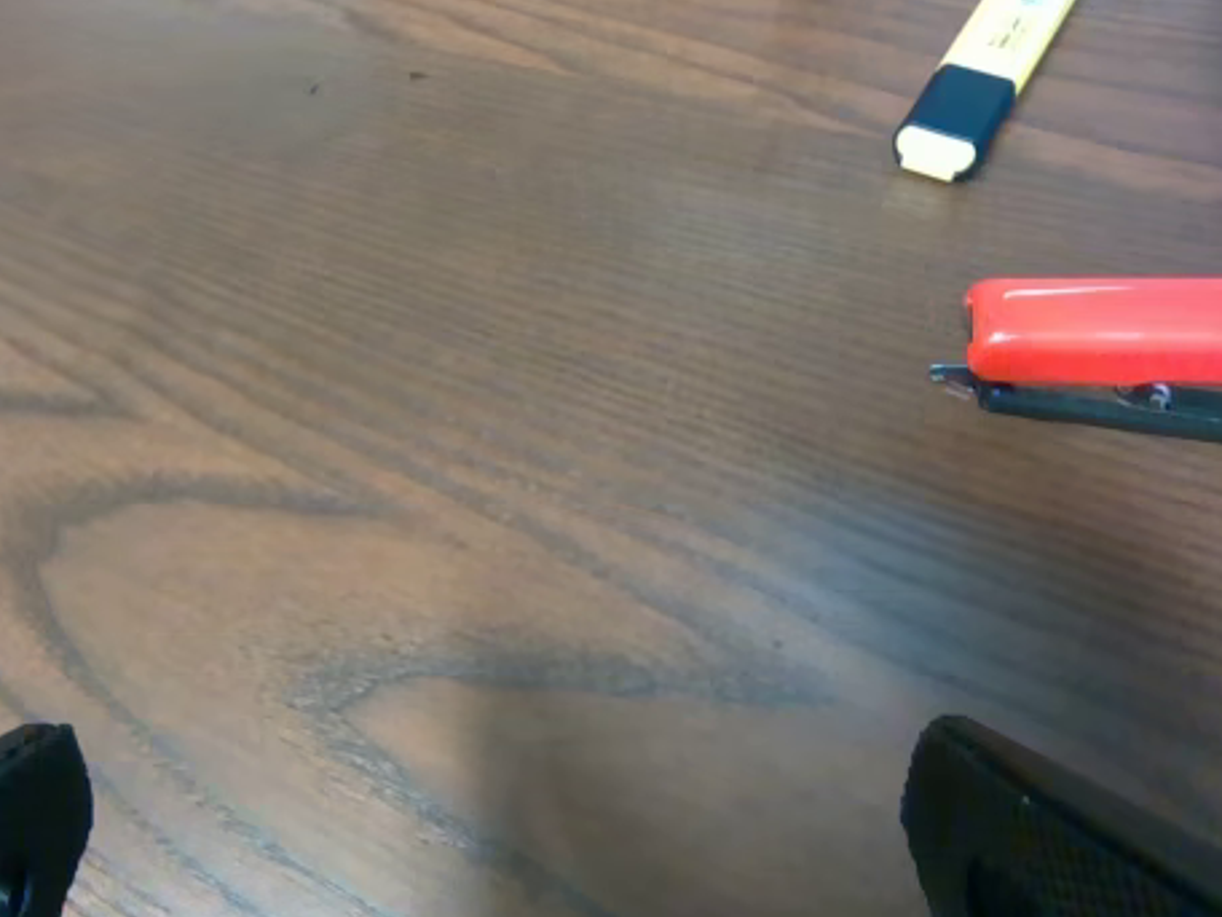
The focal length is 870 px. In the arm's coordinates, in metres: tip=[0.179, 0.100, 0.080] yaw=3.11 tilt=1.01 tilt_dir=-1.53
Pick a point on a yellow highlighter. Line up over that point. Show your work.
Yellow highlighter: pixel (992, 63)
Where the gripper would land: (544, 896)
Gap right in the image ≈ 0.144 m
Gap up in the image ≈ 0.224 m
Image right, in the arm's axes = (cos(yaw), sin(yaw)) = (cos(3.11), sin(3.11)) = (-1.000, 0.032)
Image up, in the arm's axes = (-sin(yaw), cos(yaw)) = (-0.032, -1.000)
Move = gap right × image right + gap up × image up = 0.144 × (-1.000, 0.032) + 0.224 × (-0.032, -1.000) = (-0.151, -0.219) m
Target = tip + move = (0.179, 0.100) + (-0.151, -0.219) = (0.028, -0.119) m
Distance to move = √((-0.151)² + (-0.219)²) = 0.266 m
Lined up already (within 0.02 m)? 0.266 ≥ 0.02, so no
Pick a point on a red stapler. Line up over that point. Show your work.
Red stapler: pixel (1164, 352)
Where the gripper would land: (544, 896)
Gap right in the image ≈ 0.139 m
Gap up in the image ≈ 0.100 m
Image right, in the arm's axes = (cos(yaw), sin(yaw)) = (cos(3.11), sin(3.11)) = (-1.000, 0.032)
Image up, in the arm's axes = (-sin(yaw), cos(yaw)) = (-0.032, -1.000)
Move = gap right × image right + gap up × image up = 0.139 × (-1.000, 0.032) + 0.100 × (-0.032, -1.000) = (-0.142, -0.096) m
Target = tip + move = (0.179, 0.100) + (-0.142, -0.096) = (0.037, 0.004) m
Distance to move = √((-0.142)² + (-0.096)²) = 0.171 m
Lined up already (within 0.02 m)? 0.171 ≥ 0.02, so no
